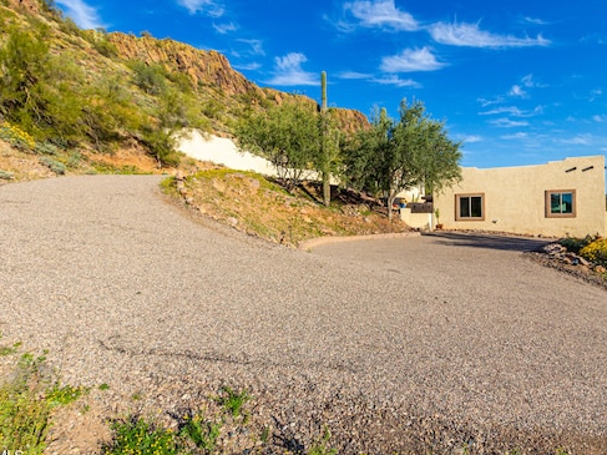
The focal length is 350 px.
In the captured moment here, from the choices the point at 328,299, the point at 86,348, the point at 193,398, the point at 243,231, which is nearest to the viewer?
the point at 193,398

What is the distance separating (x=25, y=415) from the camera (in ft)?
9.51

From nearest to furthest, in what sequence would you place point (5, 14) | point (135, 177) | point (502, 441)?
point (502, 441) → point (135, 177) → point (5, 14)

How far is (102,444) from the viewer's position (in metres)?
2.69

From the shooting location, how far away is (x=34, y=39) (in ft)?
57.9

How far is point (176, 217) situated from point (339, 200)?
1344 cm

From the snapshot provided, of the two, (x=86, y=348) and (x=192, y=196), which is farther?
(x=192, y=196)

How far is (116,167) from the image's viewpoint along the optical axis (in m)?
19.1

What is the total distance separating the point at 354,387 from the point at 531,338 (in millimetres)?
2719

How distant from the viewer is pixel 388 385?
322 centimetres

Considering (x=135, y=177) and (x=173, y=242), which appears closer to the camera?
(x=173, y=242)

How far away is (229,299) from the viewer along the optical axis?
17.4ft

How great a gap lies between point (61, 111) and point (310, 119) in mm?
11789

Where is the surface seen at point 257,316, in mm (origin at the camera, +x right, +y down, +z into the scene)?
(-591, 1166, 4804)

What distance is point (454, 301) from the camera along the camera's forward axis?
19.1 feet

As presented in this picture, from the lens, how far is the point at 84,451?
8.61ft

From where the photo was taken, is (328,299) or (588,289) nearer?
(328,299)

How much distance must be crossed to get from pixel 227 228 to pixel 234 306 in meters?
4.91

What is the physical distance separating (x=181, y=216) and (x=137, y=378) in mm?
6885

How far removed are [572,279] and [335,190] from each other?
1637cm

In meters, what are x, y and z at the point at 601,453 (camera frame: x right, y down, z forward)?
(2.16, 1.63, 2.42)

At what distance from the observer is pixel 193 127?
2719 centimetres

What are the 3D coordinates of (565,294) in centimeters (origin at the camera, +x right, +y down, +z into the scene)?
(531, 136, 671)
